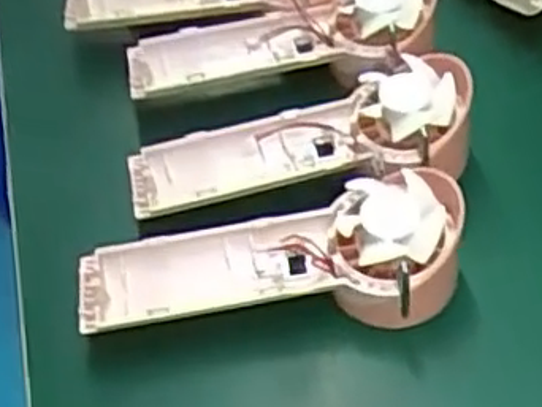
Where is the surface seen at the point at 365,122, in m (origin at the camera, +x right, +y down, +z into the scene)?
(0.047, -0.040, 0.465)

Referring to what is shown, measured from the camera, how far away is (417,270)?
16.02 inches

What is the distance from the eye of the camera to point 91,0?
0.555 meters

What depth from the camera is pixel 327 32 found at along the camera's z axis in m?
0.520

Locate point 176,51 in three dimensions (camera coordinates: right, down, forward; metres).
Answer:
(-0.052, -0.084, 0.515)

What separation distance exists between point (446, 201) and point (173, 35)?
0.196m

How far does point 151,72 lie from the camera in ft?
1.652

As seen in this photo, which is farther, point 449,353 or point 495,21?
point 495,21

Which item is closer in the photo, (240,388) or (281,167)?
(240,388)

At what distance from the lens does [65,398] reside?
431 mm

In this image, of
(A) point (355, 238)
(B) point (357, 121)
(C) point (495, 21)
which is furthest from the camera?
(C) point (495, 21)

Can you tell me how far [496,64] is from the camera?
1.699 feet

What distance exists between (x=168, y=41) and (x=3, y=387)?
937mm

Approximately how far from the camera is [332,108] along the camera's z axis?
481 mm

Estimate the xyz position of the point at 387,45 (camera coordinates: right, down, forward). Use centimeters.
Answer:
(6.3, -8.6, 50.2)

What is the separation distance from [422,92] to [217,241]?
0.124 meters

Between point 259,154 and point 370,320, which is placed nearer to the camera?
point 370,320

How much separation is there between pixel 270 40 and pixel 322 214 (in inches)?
5.08

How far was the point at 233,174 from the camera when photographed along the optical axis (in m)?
0.499

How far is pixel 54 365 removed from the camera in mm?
433

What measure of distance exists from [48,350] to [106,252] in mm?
51

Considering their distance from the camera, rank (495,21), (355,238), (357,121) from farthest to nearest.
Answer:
(495,21) → (357,121) → (355,238)

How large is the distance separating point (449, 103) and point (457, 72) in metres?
0.017
